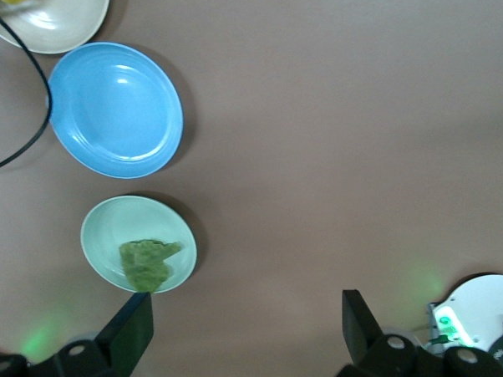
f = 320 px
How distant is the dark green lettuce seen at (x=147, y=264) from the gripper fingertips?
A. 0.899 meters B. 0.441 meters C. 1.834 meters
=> B. 0.441 meters
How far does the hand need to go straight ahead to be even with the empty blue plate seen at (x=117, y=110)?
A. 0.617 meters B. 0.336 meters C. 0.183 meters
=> B. 0.336 meters
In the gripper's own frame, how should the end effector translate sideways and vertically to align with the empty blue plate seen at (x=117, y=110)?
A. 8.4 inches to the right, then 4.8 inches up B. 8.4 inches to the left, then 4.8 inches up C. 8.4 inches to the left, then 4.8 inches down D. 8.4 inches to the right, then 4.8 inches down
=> B. 8.4 inches to the left, then 4.8 inches up
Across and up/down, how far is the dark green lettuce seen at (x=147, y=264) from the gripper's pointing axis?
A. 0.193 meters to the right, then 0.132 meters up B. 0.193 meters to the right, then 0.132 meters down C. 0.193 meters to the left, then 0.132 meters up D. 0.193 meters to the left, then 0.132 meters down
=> D. 0.193 meters to the left, then 0.132 meters down
